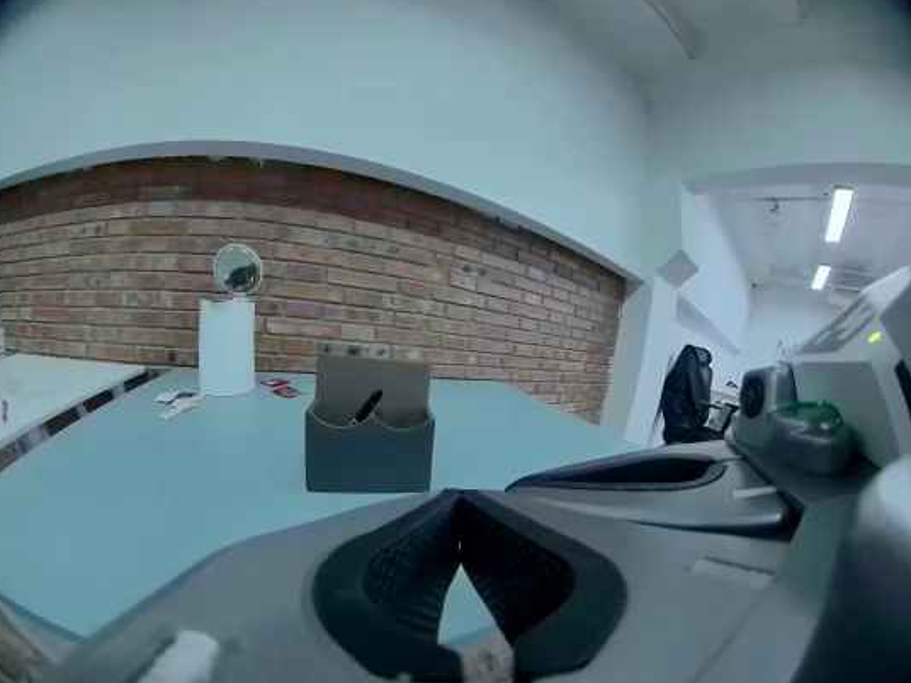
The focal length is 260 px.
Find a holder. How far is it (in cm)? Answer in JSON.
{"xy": [369, 435], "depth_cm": 28.5}
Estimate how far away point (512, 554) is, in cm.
7.0
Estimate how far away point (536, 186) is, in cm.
80.7
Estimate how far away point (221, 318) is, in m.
0.436
